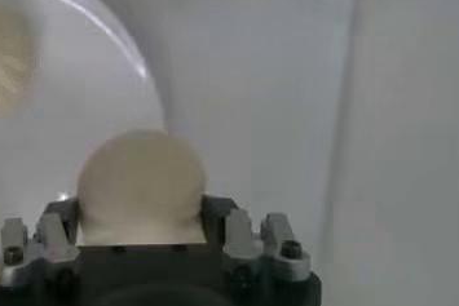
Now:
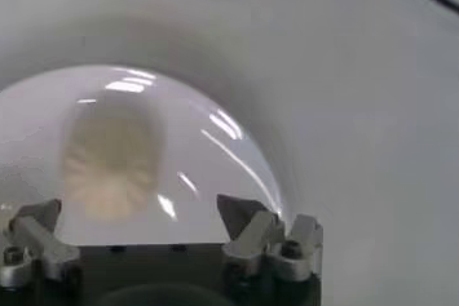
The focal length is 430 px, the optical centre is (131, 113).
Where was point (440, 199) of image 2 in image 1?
[304, 123]
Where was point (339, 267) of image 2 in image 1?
[211, 182]
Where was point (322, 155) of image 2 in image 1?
[203, 72]
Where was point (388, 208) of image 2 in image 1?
[259, 128]
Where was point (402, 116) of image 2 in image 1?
[278, 43]
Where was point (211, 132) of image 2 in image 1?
[93, 31]
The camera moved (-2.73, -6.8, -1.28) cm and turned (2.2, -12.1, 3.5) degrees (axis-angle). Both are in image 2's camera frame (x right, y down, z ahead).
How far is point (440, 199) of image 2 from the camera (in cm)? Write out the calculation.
Match in image 1: (304, 123)
Lens distortion: small
With the camera's turn undone = (304, 123) rotated by (-2.2, 12.1, -3.5) degrees = (422, 127)
Shift in y = 127 - 199 = -72 px
Pixels from centre = 127 - 113 = 14 px
Depth = (focal length * move down - pixels from centre * move ahead) / shift = (430 * (-6.8) - 14 * (-1.28)) / (-72) = (-2924 - (-17.92)) / (-72) = -2906.08 / (-72) = 40.4 cm
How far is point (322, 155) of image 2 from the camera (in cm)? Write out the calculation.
Match in image 1: (203, 72)
Lens distortion: small
With the camera's turn undone = (203, 72) rotated by (-2.2, 12.1, -3.5) degrees = (298, 79)
Shift in y = 79 - 155 = -76 px
Pixels from centre = 79 - 113 = -34 px
Depth = (focal length * move down - pixels from centre * move ahead) / shift = (430 * (-6.8) - (-34) * (-1.28)) / (-76) = (-2924 - 43.52) / (-76) = -2967.52 / (-76) = 39.0 cm
